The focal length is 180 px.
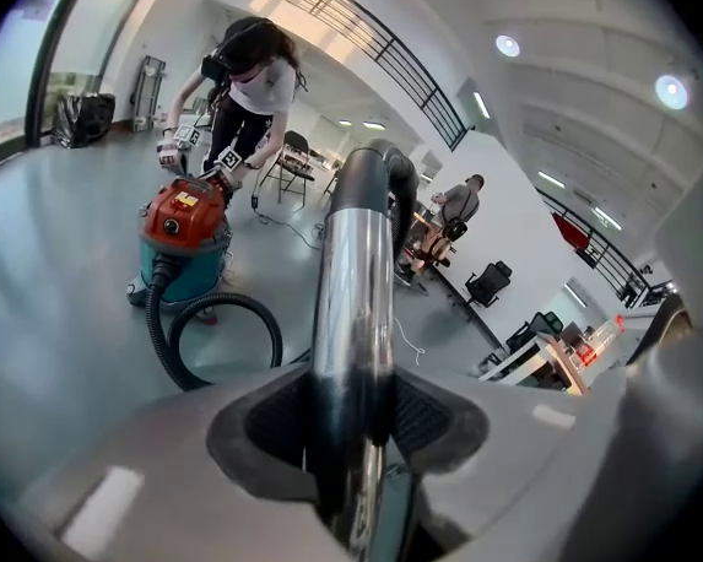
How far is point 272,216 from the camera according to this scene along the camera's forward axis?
1.52 meters

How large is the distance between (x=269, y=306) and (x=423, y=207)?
3905mm

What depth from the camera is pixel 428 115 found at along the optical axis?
10.005ft

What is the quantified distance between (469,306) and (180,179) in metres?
4.10

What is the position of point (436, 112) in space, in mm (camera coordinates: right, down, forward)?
(1930, -3721, 3020)

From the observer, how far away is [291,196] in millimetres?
2227

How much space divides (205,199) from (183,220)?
10.7cm

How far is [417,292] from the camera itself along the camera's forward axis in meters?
2.29

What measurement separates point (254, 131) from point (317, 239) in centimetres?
104.0

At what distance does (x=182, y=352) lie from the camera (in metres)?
0.46

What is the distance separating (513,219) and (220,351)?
441.7cm

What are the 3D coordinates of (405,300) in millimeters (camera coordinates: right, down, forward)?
(552, 198, 1869)

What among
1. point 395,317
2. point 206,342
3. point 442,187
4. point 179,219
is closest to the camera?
point 179,219

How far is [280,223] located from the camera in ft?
4.96

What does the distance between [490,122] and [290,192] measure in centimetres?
609.5

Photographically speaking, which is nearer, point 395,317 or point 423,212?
point 395,317

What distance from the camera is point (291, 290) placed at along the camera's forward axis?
1009mm

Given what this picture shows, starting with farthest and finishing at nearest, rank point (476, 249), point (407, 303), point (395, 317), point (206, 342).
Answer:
point (476, 249), point (407, 303), point (395, 317), point (206, 342)

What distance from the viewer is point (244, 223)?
3.901 ft

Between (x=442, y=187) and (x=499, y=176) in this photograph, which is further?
(x=442, y=187)

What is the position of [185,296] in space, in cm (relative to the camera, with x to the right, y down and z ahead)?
(-54.7, 5.8, 49.1)

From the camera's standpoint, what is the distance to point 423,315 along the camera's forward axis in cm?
184.5

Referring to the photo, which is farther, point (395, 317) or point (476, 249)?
point (476, 249)
